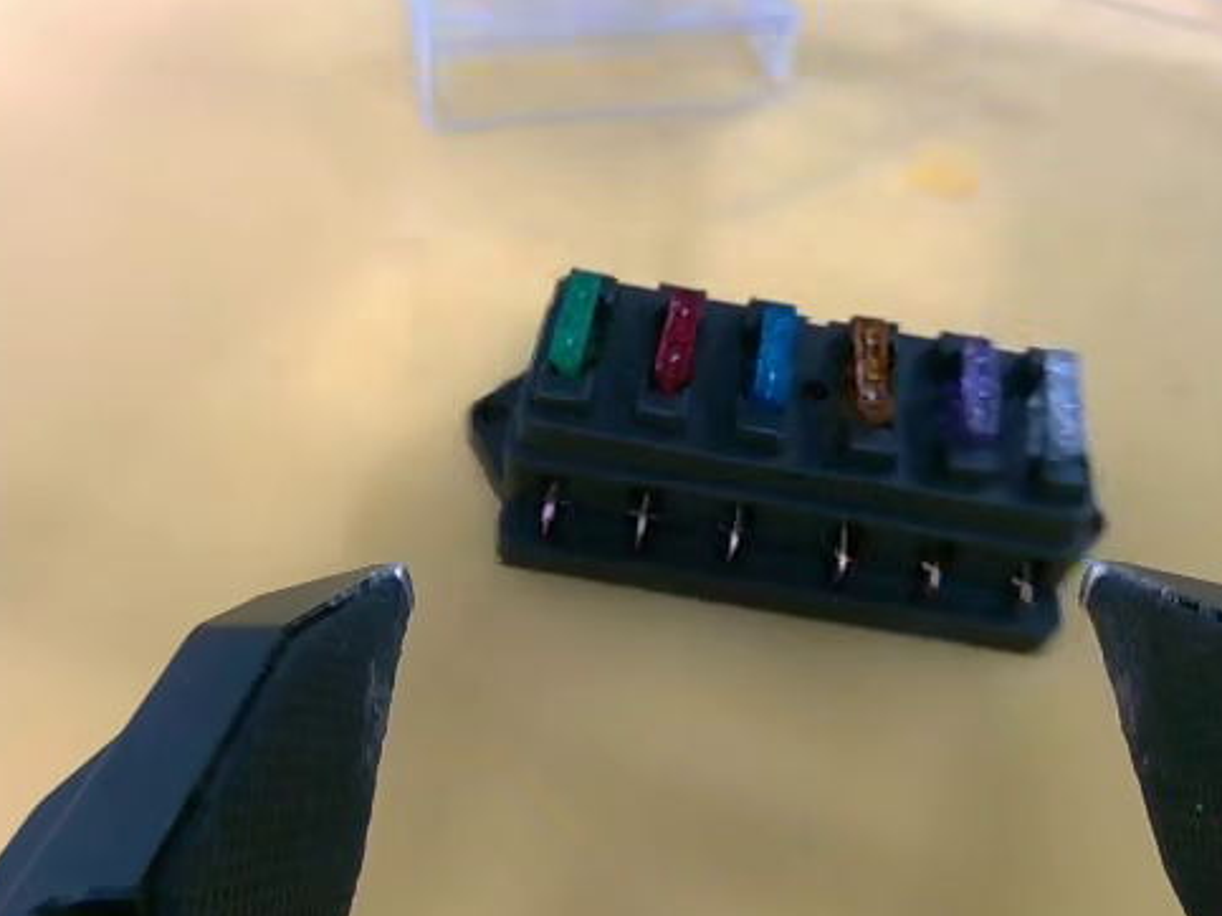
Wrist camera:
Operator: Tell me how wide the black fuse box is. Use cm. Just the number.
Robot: 4.8
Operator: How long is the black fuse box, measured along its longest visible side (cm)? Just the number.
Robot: 10.5
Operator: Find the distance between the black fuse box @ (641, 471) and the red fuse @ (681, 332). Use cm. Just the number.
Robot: 2.4
